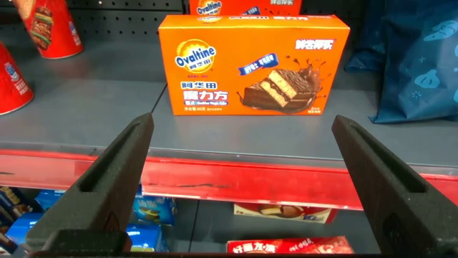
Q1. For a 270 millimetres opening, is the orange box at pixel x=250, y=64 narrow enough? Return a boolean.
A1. True

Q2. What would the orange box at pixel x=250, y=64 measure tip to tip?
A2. 186 millimetres.

